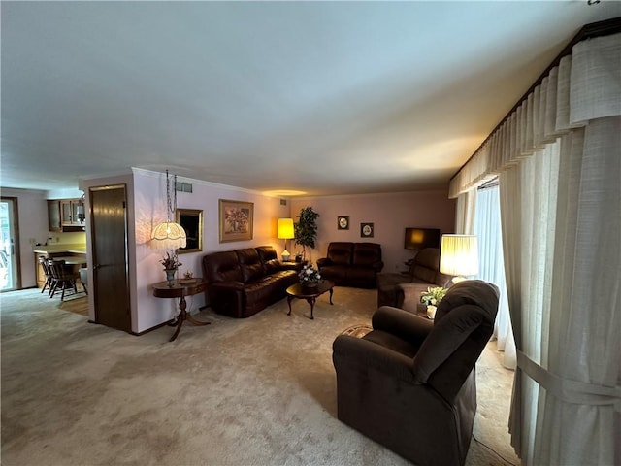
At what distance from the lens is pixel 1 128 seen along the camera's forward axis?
6.07 ft

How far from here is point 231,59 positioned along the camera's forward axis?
1088mm

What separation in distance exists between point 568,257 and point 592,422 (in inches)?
26.4

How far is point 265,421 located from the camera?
6.30 feet

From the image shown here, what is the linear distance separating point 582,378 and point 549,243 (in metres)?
0.62

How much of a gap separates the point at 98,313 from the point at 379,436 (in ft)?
14.0

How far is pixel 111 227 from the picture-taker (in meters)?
3.56

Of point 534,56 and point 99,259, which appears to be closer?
point 534,56

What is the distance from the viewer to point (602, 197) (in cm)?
96

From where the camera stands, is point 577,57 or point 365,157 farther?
point 365,157

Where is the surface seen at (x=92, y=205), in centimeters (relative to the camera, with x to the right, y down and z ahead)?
(-331, -42, 377)

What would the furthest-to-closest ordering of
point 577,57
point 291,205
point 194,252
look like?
point 291,205
point 194,252
point 577,57

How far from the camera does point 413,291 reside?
138 inches

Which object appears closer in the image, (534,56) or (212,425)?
(534,56)

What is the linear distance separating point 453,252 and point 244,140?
2.22 m

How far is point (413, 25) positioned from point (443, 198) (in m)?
5.61

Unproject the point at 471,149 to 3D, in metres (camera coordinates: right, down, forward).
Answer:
(1.67, -0.86, 2.57)

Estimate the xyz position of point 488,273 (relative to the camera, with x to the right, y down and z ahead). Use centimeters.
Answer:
(227, 51, 316)

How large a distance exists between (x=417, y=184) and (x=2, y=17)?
5254 mm

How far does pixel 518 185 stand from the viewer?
1583 mm

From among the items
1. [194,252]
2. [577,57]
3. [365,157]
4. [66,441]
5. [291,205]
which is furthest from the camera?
[291,205]

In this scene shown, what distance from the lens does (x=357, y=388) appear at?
1.80 meters

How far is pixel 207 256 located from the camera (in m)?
4.28
